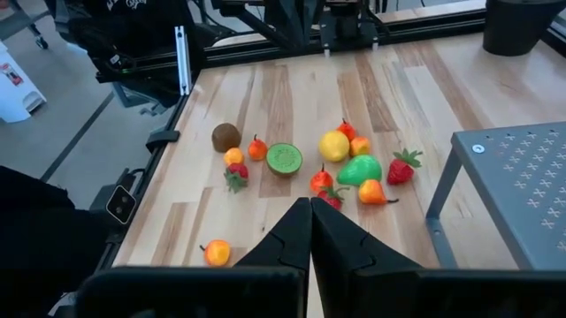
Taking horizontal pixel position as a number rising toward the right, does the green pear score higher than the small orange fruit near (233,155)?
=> Yes
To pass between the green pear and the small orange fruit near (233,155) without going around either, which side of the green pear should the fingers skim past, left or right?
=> Left
